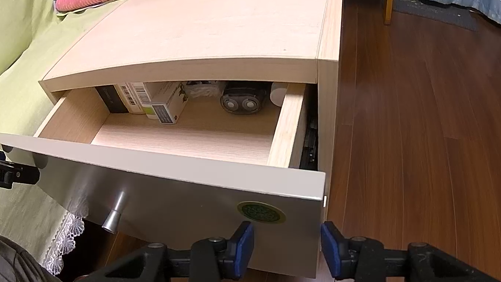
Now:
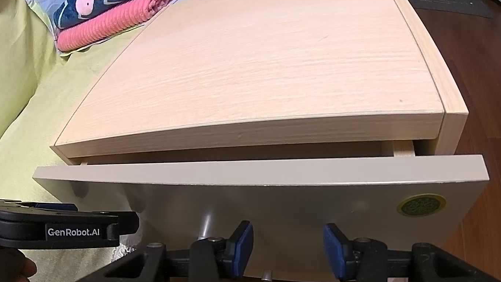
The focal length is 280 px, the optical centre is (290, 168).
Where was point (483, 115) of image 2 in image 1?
[444, 113]
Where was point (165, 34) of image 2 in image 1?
[146, 2]
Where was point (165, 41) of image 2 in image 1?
[145, 7]
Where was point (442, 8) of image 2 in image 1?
[427, 15]
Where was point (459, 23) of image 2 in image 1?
[441, 31]
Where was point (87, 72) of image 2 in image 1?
[79, 31]
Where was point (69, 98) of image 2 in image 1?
[60, 52]
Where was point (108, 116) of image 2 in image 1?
[90, 57]
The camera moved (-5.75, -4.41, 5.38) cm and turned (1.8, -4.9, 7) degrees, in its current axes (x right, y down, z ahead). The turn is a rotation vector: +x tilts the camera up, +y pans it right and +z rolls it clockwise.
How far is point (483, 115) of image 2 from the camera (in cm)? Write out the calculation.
Match in image 1: (444, 113)
Lens distortion: too large to triangulate
Estimated depth ~ 76.0 cm
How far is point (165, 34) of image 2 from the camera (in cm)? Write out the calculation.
Match in image 1: (146, 2)
Lens distortion: too large to triangulate
Estimated depth ~ 29.2 cm
